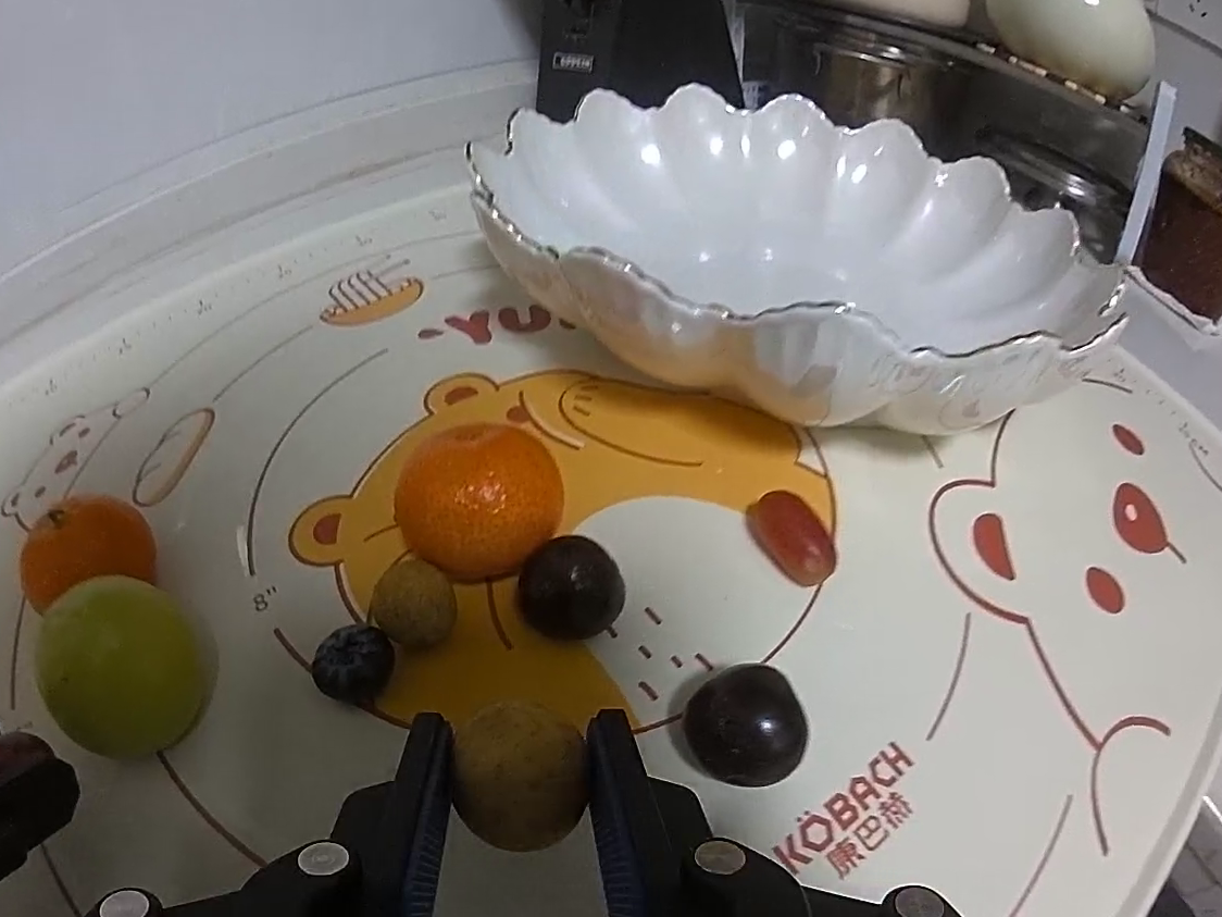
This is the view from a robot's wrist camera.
The blueberry would vanish from the frame earliest under a pan in which direction, right or left? Answer: right
For the quickest grab of the blueberry, should the gripper parked at the left or right edge of the picture be used? Answer: left
With one ping from a sonar on the camera, would it pick up the echo off the small longan located at (413, 604) before the one off the brown longan located at (520, 776)? Answer: no
Rotate the picture 90 degrees clockwise. Does the red grape located at (792, 538) end up below or above the small longan located at (413, 604)? Answer: below
Coming at the red grape located at (792, 538) from the side opposite the brown longan located at (520, 776): is that the left or right in the camera image? Answer: right
Gust hitting the small longan located at (413, 604) on its centre-facing side: would it move right or left in the photo? Answer: left
